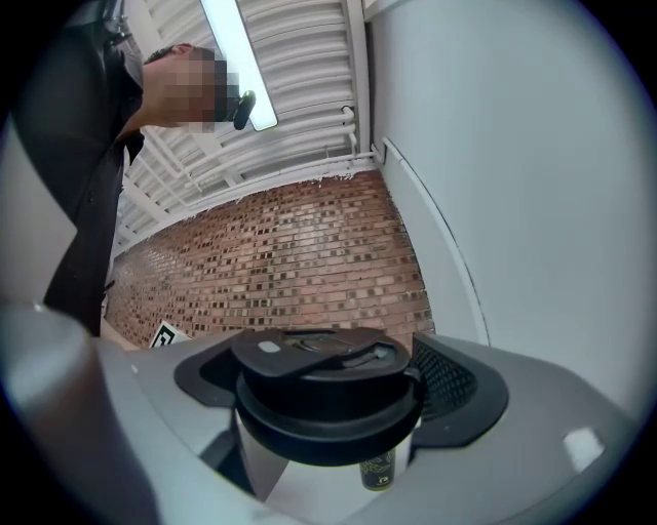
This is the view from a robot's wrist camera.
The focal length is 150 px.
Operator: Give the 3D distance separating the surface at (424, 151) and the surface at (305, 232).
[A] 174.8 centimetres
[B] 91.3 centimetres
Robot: B
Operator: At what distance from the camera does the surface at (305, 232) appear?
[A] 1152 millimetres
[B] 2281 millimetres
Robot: A
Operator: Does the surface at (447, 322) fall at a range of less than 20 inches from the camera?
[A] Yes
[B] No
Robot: B
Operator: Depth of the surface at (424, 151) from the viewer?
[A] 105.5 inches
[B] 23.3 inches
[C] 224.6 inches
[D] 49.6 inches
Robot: B
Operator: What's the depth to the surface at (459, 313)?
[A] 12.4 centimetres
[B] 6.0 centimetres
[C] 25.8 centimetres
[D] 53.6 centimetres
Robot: D
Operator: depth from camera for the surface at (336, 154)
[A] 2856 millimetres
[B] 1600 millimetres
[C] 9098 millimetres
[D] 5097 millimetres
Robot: B
